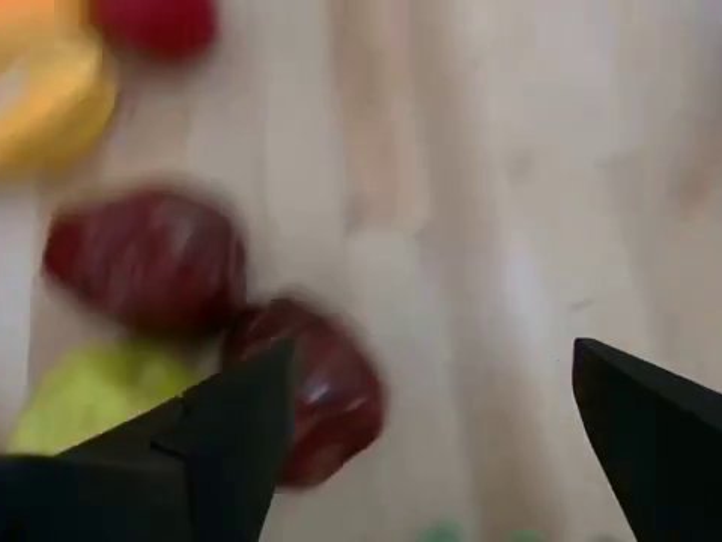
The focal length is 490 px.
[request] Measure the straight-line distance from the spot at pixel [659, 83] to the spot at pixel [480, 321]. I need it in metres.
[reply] That's roughly 0.192 metres.
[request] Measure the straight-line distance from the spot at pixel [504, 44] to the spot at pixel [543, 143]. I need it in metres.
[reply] That's roughly 0.074 metres.
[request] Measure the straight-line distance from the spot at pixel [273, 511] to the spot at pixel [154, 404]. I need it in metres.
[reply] That's roughly 0.083 metres.
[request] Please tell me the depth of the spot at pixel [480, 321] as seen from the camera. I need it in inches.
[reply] 10.2 inches or so.
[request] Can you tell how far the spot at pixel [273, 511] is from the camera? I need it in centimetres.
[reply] About 24.0 centimetres from the camera.
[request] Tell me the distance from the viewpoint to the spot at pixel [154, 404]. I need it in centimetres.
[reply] It's roughly 20.4 centimetres from the lens.
